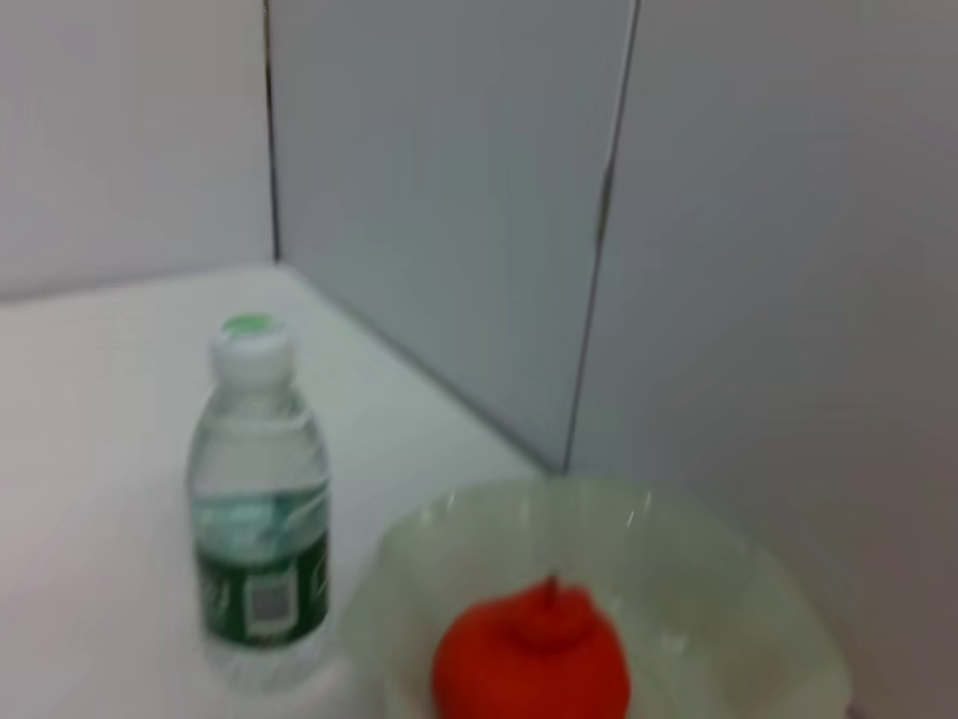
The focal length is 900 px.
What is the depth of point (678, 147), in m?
0.429
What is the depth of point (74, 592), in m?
0.463
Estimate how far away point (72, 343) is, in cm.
68.2
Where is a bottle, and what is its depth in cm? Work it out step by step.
Position in the image: (258, 475)
Opposite edges: (190, 505), (327, 500)
Size in the image = sqrt((327 - 190)^2 + (505 - 500)^2) = 137 px
True size ≈ 5.6 cm
Depth = focal length * true size / size in the image = 900 * 5.6 / 137 = 36.8 cm
